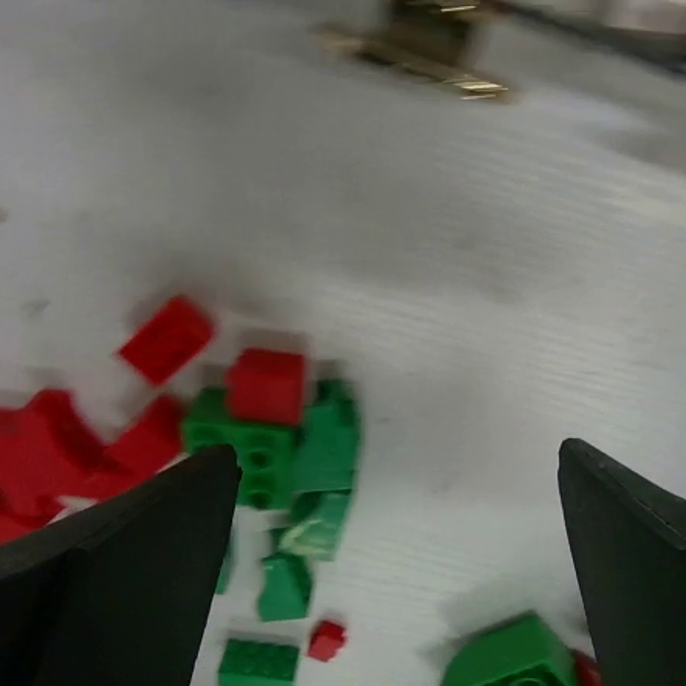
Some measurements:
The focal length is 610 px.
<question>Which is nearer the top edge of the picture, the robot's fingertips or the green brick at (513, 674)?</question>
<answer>the robot's fingertips</answer>
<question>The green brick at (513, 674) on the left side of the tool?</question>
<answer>no</answer>
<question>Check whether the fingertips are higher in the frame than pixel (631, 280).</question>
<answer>no</answer>
